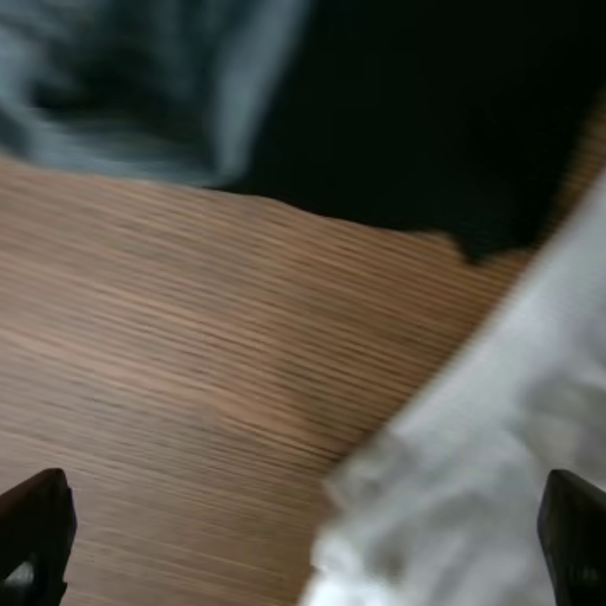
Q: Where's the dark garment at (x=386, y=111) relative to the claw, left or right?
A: For alignment with the dark garment at (x=386, y=111), the direction of travel is right.
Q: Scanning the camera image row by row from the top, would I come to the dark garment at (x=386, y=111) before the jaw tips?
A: Yes.
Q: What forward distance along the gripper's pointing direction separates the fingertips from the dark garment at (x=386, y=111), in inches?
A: Only counting the approach direction, the dark garment at (x=386, y=111) is forward of the fingertip plane by 2.0 in.
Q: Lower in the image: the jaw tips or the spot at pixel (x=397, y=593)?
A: The spot at pixel (x=397, y=593) is lower in the image.
